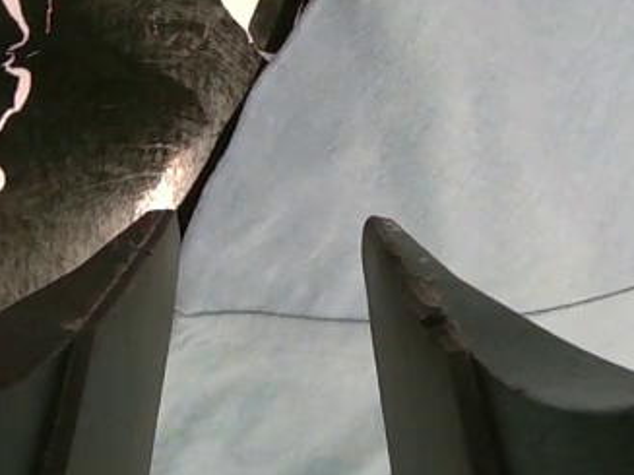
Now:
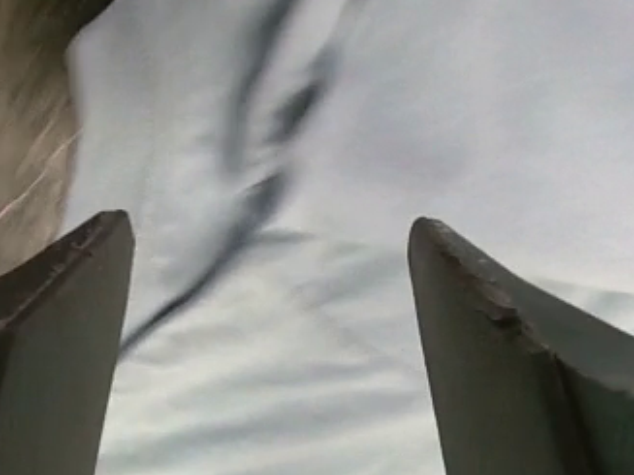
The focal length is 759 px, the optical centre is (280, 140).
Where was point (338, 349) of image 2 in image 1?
out of view
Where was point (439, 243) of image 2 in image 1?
on the gripper
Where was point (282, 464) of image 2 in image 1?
out of view
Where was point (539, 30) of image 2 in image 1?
out of view
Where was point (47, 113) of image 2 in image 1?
out of view
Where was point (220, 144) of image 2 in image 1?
out of view
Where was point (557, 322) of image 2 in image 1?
on the gripper
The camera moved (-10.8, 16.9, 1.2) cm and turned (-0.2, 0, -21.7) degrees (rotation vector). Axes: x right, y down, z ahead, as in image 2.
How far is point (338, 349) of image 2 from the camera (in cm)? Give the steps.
Match in image 1: out of view, so can't triangulate
Estimated depth ≈ 26.1 cm
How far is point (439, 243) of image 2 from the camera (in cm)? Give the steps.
Match in image 1: it moves with the camera, so can't triangulate
Estimated depth ≈ 13.3 cm
